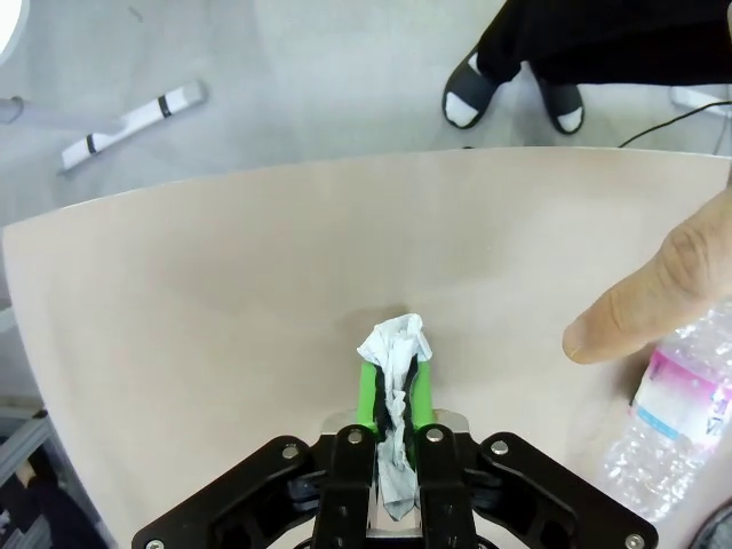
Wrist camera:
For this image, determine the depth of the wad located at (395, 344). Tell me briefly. 14.5 cm.
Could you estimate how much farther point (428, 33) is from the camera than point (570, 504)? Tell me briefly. 83.8 cm more distance.
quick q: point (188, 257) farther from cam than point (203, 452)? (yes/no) no
